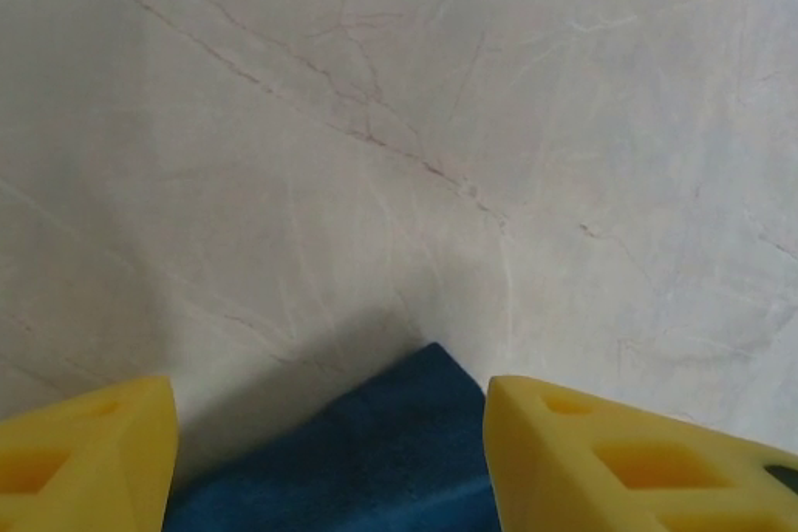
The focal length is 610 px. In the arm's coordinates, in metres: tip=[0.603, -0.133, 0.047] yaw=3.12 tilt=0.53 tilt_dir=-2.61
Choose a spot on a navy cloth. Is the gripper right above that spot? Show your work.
Navy cloth: at (384, 470)
Where the gripper would land: (283, 359)
Offset right in the image: about 0.012 m
Offset up in the image: about -0.017 m
Image right, in the arm's axes = (cos(yaw), sin(yaw)) = (cos(3.12), sin(3.12)) = (-1.000, 0.022)
Image up, in the arm's axes = (-sin(yaw), cos(yaw)) = (-0.022, -1.000)
Move = offset right * image right + offset up * image up = 0.012 * (-1.000, 0.022) + (-0.017) * (-0.022, -1.000) = (-0.012, 0.017) m
Target = tip + move = (0.603, -0.133) + (-0.012, 0.017) = (0.591, -0.116) m
Length of the move = sqrt((-0.012)^2 + 0.017^2) = 0.021 m
Lined up (within 0.02 m)? 0.021 >= 0.02, so no
